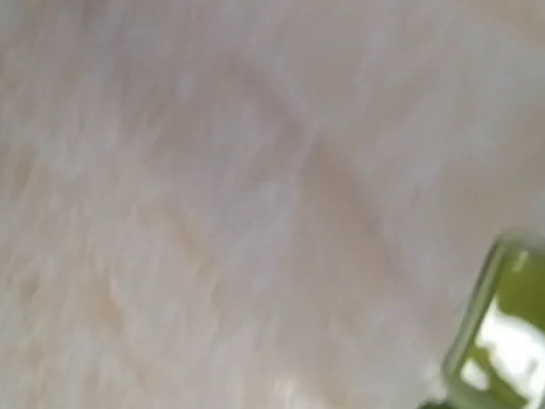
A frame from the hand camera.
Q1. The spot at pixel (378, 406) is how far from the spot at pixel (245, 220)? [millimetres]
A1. 86 mm

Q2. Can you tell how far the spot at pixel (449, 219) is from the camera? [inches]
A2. 8 in

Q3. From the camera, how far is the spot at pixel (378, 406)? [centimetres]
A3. 20 cm

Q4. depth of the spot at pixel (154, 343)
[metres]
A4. 0.27 m

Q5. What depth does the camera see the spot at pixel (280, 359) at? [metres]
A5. 0.23 m

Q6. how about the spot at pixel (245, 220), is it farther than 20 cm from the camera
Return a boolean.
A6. true

